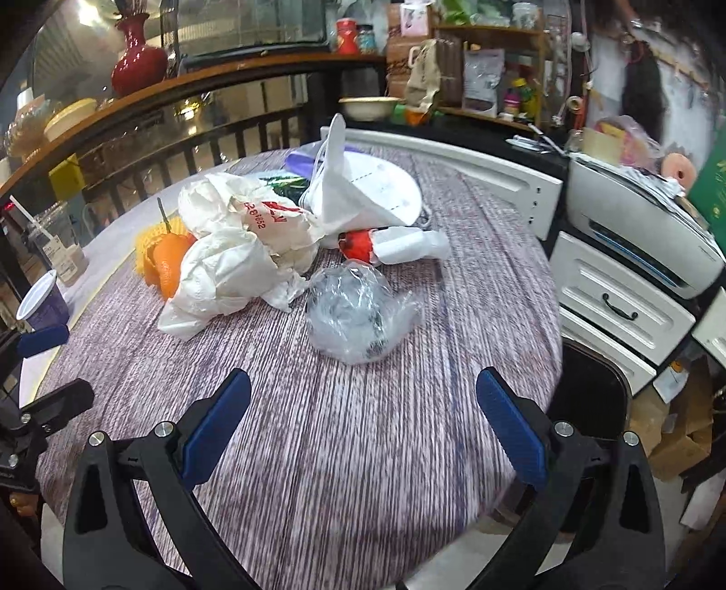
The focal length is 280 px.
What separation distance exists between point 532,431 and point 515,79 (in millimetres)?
899

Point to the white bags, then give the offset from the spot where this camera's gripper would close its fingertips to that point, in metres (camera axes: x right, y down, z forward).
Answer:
(236, 263), offset (-0.080, -0.055, 0.031)

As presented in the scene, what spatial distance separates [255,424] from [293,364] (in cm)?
4.6

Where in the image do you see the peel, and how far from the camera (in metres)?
[168, 263], 0.173 metres

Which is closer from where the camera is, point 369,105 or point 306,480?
point 306,480

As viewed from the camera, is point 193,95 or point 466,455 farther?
point 193,95

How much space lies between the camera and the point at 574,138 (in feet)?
1.29

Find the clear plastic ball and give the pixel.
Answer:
(359, 309)

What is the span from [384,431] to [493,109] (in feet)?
2.70

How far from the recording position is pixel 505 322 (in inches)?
7.31

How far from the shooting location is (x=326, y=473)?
11.8 centimetres

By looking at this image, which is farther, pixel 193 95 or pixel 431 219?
pixel 193 95

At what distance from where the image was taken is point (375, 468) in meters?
0.12

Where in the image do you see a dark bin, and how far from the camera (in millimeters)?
(590, 400), 340 millimeters

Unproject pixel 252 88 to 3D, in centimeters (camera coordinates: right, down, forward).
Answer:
(-56.9, -104.5, 105.1)

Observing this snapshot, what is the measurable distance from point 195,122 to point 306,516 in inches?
58.41

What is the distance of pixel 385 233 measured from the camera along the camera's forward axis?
0.20 meters

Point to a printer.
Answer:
(645, 236)

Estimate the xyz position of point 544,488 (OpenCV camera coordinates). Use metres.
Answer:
(0.043, 0.046, 0.043)

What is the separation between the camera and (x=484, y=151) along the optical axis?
52.3cm

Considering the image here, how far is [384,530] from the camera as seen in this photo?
95mm

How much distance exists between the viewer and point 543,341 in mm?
169
